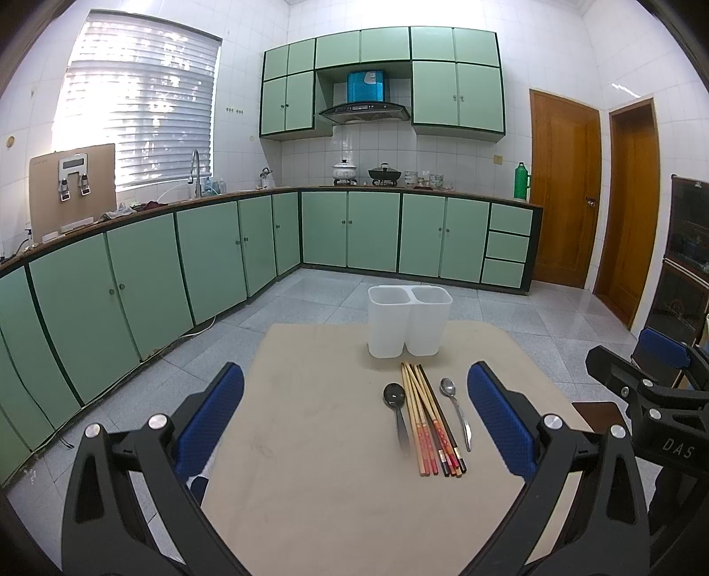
Hey, which is nearer the camera, the surface at column 567, row 378 or the surface at column 335, row 272? Answer in JSON.
Answer:
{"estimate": "surface at column 567, row 378"}
Hey, which is nearer the camera, the surface at column 174, row 363 or the surface at column 169, row 201? Answer in JSON.
Answer:
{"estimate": "surface at column 174, row 363"}
Hey, which is nearer the camera, the surface at column 302, row 375 or the surface at column 157, row 128? Answer in JSON.
Answer:
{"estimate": "surface at column 302, row 375"}
Tell me the distance from the viewpoint to the surface at column 449, row 400. Give it in cm. Answer in JSON.
Answer:
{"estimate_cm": 39.5}
How long would a straight line from the surface at column 157, row 128 to the surface at column 449, row 400 be, in cm? Answer in JSON.
Answer:
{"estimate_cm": 221.0}
